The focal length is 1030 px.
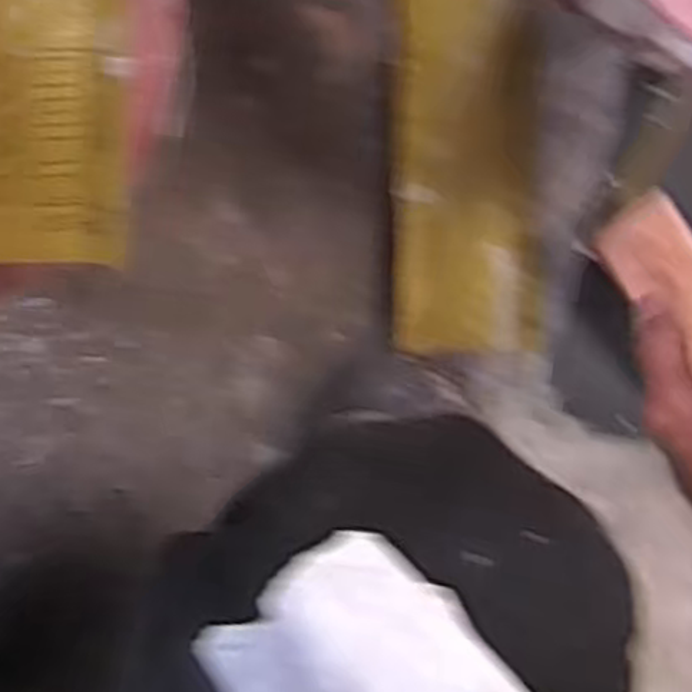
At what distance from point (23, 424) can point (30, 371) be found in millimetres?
37

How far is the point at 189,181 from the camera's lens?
642mm

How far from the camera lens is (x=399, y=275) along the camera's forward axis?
2.144ft

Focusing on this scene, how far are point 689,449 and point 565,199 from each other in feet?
0.78

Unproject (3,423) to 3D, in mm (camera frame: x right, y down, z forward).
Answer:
(-229, 52, 668)

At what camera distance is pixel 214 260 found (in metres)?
0.65

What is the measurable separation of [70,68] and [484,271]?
372 millimetres

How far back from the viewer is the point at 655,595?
2.353 ft

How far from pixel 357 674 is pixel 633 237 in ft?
1.43

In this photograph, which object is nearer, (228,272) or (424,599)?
(424,599)

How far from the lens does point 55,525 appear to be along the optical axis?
2.208ft

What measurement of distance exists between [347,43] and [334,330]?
0.583 feet

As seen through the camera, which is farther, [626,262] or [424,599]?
[626,262]

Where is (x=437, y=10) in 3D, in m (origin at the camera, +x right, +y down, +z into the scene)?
(0.054, -0.203, 0.625)

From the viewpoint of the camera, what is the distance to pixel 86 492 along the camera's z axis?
0.67 meters

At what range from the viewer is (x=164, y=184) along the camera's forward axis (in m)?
0.64

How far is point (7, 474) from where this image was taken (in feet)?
2.22

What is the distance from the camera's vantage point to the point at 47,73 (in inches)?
13.25

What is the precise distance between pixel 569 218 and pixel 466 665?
45.3 centimetres

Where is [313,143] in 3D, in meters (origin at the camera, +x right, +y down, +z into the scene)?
(-0.022, -0.126, 0.637)
